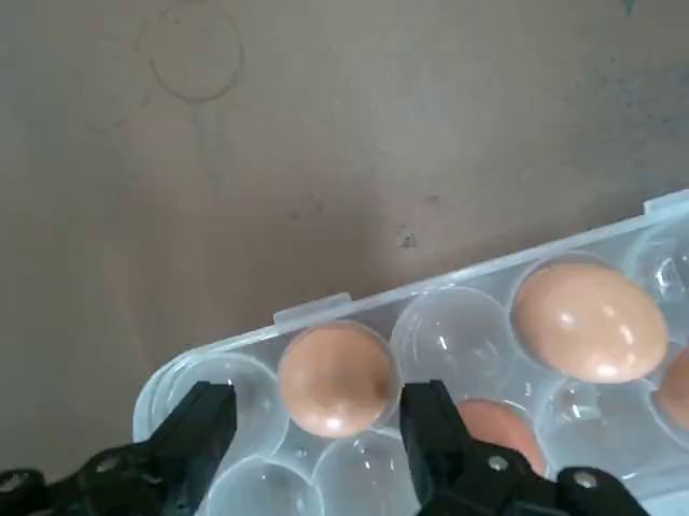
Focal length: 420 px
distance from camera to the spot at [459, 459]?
9.5 centimetres.
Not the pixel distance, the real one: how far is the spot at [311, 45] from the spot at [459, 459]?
17.1 centimetres.
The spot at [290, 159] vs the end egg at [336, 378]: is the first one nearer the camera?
Nope.
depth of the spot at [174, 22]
18.3 centimetres.
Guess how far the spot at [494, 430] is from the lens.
15.6 centimetres.
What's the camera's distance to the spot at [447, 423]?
10.8 centimetres.
